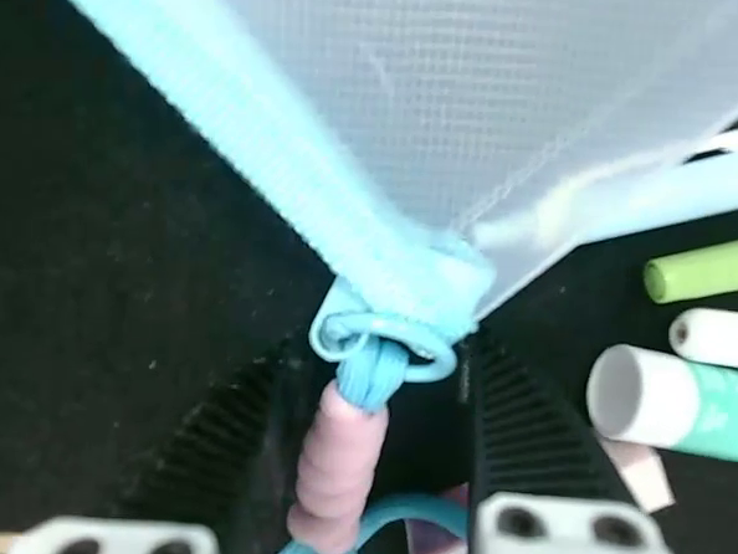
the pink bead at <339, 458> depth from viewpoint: 11 centimetres
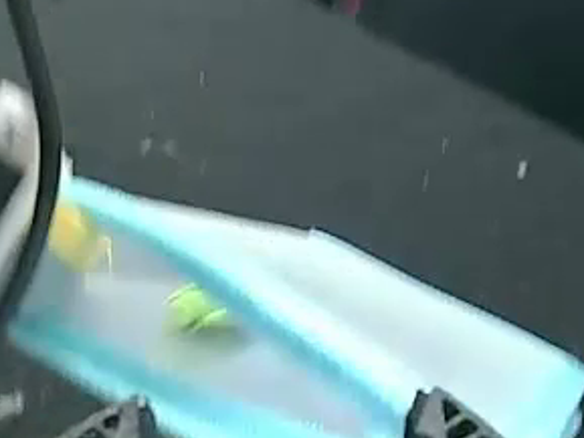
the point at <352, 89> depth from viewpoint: 48 centimetres
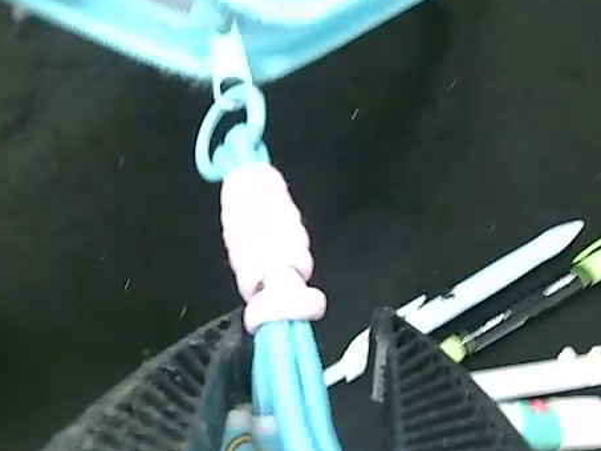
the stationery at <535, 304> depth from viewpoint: 28 centimetres
